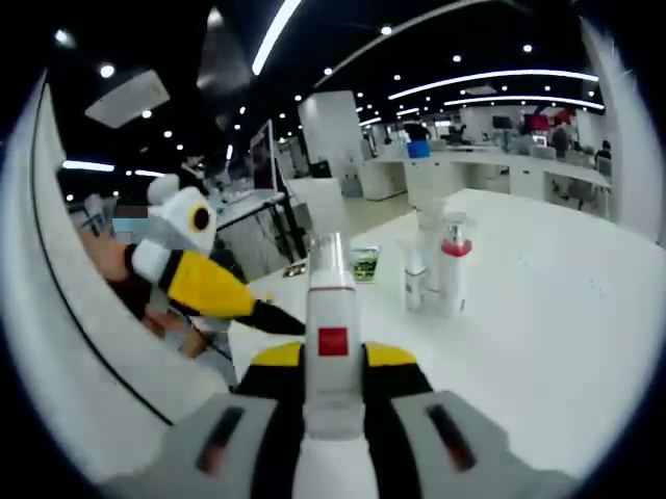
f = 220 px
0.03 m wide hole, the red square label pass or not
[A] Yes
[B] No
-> A
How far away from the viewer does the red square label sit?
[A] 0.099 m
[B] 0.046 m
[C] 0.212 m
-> A
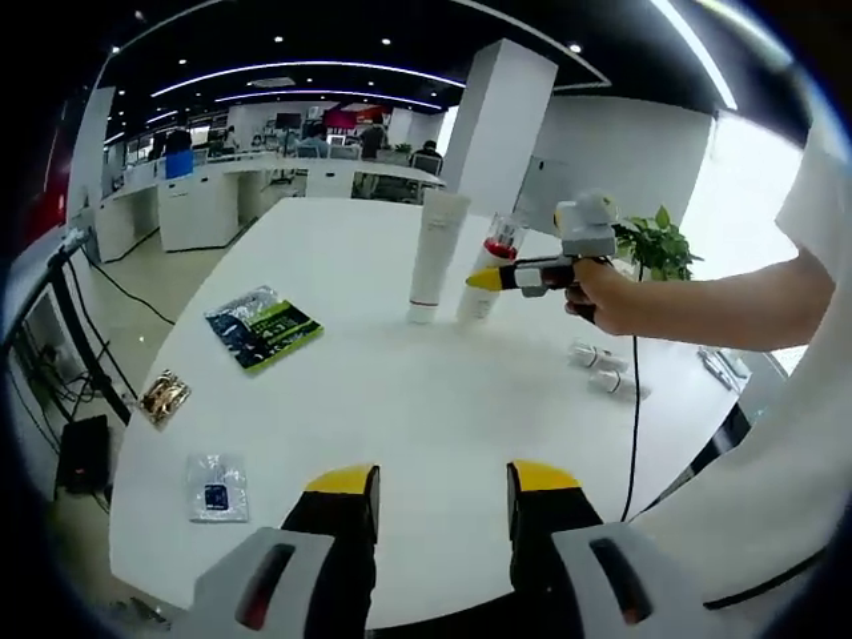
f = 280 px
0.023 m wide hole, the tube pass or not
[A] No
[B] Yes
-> A
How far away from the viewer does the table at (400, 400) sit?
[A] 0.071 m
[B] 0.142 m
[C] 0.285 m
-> C
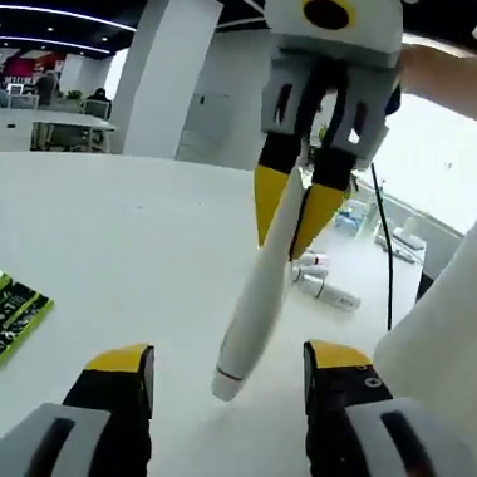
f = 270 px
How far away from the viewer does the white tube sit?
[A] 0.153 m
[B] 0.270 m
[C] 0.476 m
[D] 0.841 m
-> A
